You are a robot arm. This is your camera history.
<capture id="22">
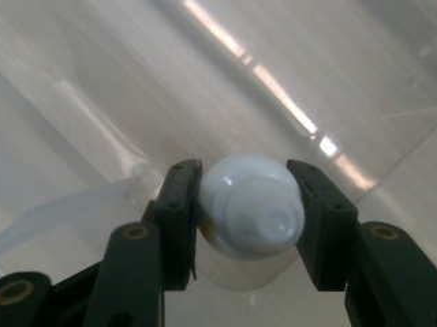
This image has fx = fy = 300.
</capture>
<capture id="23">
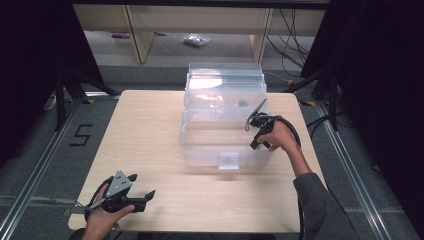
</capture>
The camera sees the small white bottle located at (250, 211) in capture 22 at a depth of 7 centimetres.
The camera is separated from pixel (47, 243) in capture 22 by 17 centimetres.
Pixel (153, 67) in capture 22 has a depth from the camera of 16 centimetres.
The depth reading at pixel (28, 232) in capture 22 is 17 centimetres.
